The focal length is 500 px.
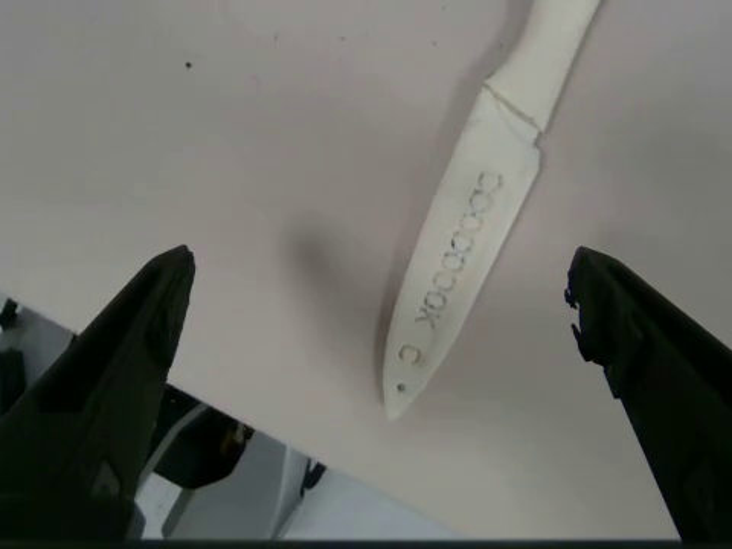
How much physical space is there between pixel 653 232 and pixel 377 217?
89 millimetres

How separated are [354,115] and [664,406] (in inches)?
4.70

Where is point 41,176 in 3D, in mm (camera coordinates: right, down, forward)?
(-113, -34, 170)

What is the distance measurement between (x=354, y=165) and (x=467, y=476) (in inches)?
4.58

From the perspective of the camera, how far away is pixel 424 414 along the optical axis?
0.176m

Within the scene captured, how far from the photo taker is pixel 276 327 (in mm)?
172

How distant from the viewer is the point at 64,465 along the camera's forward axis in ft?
0.204

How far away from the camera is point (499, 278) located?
16.7 cm

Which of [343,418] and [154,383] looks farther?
[343,418]

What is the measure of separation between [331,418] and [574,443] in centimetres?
8.5

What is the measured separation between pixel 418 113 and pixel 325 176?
36 mm

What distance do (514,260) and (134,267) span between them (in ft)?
0.427

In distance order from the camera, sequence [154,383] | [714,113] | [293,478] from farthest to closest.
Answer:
1. [293,478]
2. [714,113]
3. [154,383]

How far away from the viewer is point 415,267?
0.161m

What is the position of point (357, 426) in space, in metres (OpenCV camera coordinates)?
(-0.003, 0.054, 0.176)

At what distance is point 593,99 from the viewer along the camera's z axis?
15.8 centimetres

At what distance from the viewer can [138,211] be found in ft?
0.556

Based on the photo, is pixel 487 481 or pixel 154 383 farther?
pixel 487 481

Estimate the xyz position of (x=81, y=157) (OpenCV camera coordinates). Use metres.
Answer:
(-0.098, -0.040, 0.168)

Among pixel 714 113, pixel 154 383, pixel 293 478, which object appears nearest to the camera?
pixel 154 383

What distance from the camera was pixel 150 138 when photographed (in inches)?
6.54

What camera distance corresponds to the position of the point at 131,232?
6.70 inches

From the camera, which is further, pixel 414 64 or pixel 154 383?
pixel 414 64
